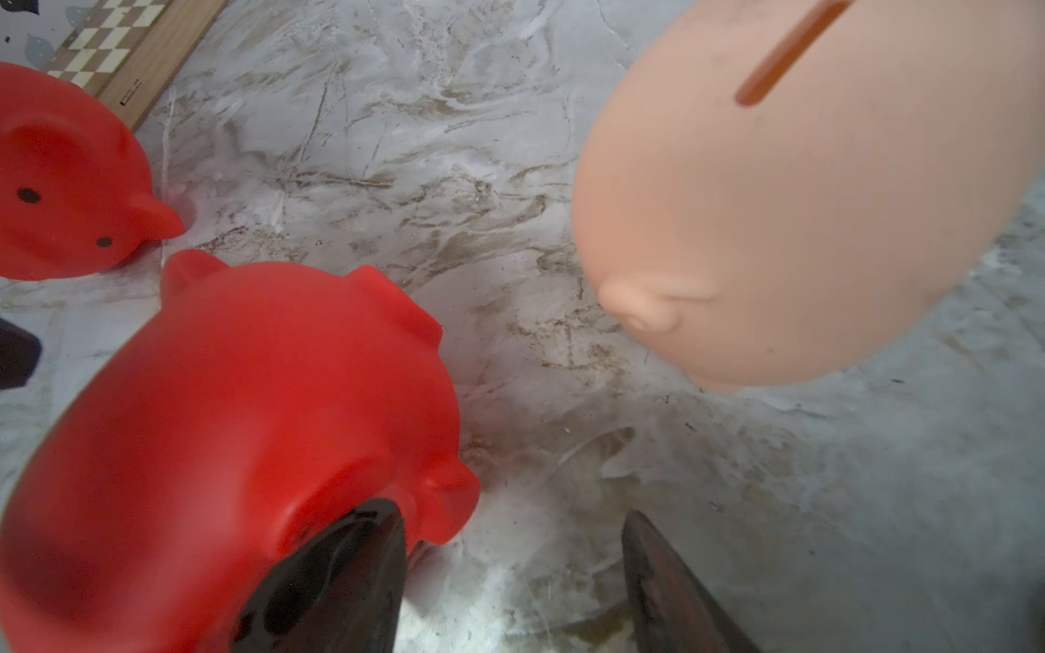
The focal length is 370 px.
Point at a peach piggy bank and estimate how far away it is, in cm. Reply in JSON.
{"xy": [814, 151], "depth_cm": 6.6}
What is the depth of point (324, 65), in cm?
28.5
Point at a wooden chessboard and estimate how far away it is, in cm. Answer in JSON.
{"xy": [121, 57], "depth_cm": 30.7}
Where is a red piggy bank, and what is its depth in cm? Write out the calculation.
Location: (270, 409)
Endpoints: (239, 267), (239, 610)
Apparent span = 610 - 267 = 343 px
True span: about 7.7 cm
Distance from the camera = focal length * true span / apparent span = 370 * 7.7 / 343 = 8.3 cm
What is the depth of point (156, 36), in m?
0.320
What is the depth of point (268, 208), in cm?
24.3
